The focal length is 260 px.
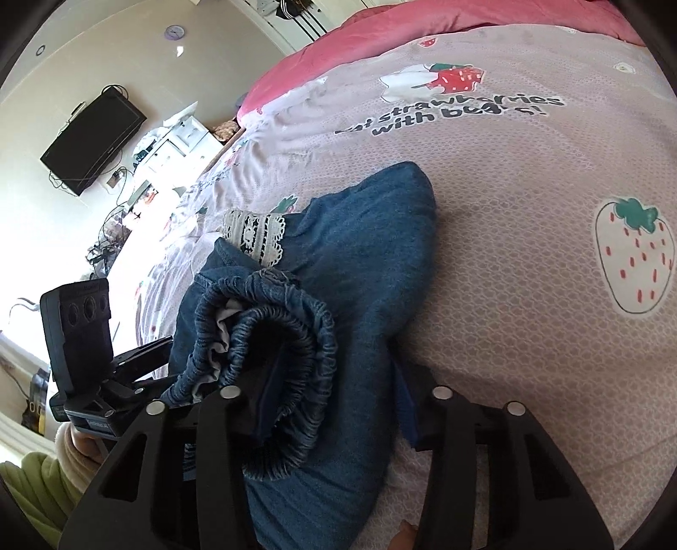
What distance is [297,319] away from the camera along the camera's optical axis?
0.335ft

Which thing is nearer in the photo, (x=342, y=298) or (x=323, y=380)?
(x=323, y=380)

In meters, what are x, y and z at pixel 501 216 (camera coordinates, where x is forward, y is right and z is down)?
(0.111, 0.085, -0.032)

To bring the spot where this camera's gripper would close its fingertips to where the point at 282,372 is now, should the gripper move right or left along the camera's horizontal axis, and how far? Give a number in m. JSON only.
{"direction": "left", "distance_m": 0.021}

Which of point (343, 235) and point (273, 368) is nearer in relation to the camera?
point (273, 368)

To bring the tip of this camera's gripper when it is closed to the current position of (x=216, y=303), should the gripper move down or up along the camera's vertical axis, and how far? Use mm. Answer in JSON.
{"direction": "up", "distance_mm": 25}

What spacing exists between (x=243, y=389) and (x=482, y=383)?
86 millimetres

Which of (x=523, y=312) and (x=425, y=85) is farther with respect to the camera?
(x=425, y=85)

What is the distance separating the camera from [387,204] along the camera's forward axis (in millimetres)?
119

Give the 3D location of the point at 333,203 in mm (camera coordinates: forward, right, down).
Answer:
(148, -1, -44)

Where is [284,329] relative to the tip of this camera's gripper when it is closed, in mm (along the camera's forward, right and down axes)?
(-29, -22, -16)

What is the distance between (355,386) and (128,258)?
160.2cm

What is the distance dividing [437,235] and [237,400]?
0.120m

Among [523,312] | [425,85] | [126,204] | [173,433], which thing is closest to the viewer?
[173,433]

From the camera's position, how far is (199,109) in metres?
1.697

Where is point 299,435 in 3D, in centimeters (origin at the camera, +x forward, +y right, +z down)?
(9.1, -1.5, 6.4)

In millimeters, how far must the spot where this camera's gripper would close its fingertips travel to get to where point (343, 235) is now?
59

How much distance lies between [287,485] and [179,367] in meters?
0.114

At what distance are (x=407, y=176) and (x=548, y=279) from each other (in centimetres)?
8.2

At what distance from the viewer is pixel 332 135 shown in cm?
29.5

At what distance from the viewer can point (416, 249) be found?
10.5cm

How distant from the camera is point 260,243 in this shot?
177mm

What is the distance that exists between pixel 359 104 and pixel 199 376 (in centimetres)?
36.9

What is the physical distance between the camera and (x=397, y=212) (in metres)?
0.114

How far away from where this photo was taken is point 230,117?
1.953 meters

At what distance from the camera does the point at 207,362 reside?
0.103 metres

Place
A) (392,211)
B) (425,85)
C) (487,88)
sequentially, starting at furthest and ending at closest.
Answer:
(425,85) > (487,88) > (392,211)
